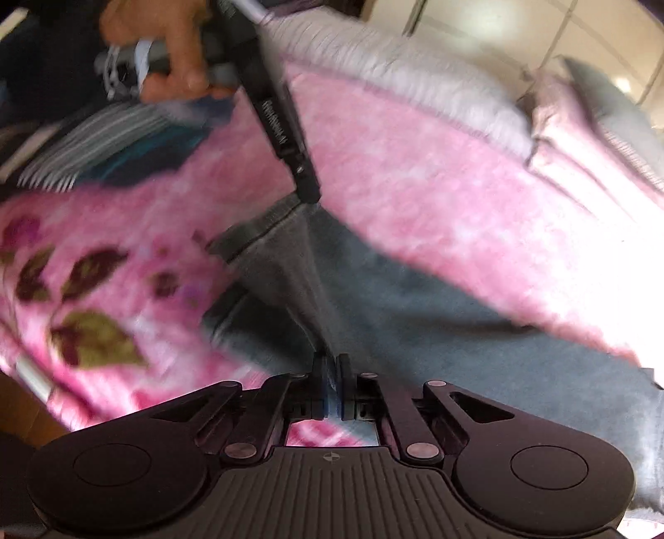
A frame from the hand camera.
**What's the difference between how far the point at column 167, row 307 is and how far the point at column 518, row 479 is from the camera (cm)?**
Something like 14.9 cm.

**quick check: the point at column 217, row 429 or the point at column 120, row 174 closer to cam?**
Closer: the point at column 217, row 429

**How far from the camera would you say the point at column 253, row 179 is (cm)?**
29.2 cm from the camera.

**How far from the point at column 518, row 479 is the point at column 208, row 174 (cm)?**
Somewhere around 31.6 cm.

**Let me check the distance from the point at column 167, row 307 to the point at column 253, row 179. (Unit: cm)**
Roughly 16.3 cm in a straight line.

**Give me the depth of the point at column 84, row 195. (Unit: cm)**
21.4 cm, roughly.

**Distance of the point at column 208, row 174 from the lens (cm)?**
It's about 27.6 cm away.

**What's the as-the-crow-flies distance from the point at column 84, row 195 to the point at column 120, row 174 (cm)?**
Roughly 4.1 cm in a straight line.

